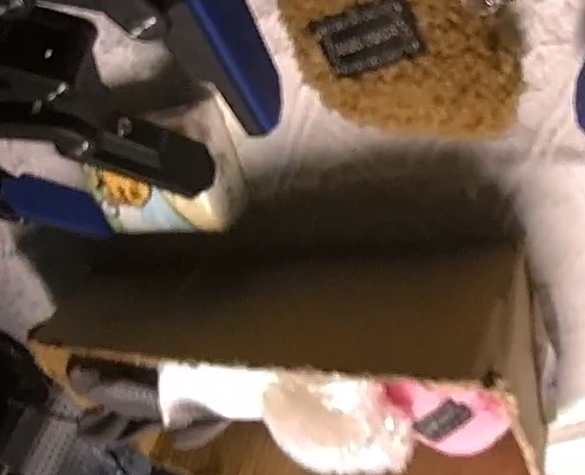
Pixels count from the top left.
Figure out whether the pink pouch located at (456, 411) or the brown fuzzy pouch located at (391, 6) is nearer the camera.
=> brown fuzzy pouch
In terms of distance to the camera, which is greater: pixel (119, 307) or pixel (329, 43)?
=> pixel (119, 307)
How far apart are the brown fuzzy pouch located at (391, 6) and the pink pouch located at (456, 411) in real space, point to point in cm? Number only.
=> 15.6
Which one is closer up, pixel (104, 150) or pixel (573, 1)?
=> pixel (573, 1)
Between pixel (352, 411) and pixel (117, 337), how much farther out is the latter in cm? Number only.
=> 4.6
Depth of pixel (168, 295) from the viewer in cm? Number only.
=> 22.1
